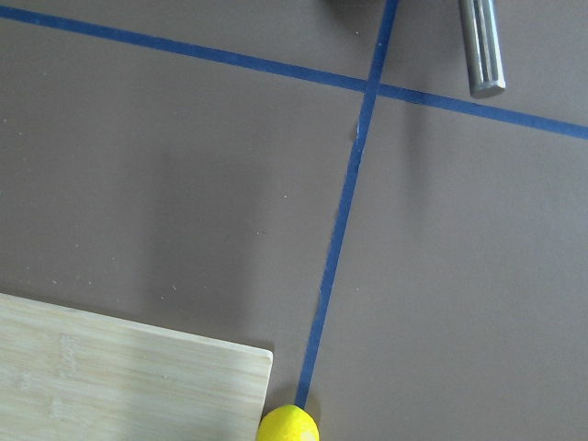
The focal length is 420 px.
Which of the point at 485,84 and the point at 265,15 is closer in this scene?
the point at 485,84

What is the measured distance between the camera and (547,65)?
34.9 cm

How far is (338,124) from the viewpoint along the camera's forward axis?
1.169 feet

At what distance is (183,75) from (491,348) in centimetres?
35.1

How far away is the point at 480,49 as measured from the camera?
24.4cm

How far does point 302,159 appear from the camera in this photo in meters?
0.36

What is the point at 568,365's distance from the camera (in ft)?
1.19

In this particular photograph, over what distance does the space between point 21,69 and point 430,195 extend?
36.5cm

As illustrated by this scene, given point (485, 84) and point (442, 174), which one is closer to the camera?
point (485, 84)

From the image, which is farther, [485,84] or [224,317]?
[224,317]

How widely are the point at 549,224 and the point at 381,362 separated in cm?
18.4

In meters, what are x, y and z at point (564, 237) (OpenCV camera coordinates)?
(0.227, 0.015, 0.357)

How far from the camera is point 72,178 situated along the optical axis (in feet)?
1.20

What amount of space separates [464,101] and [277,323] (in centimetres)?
24.4

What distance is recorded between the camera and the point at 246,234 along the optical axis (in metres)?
0.36

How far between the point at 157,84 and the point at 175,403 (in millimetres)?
271

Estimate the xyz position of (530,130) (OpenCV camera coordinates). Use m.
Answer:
(0.195, -0.074, 0.352)

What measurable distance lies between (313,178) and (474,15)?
0.17 meters

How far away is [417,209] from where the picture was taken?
1.177 feet

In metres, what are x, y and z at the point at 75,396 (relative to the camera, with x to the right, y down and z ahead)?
(-0.187, 0.151, 0.361)

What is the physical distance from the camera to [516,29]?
0.35 meters
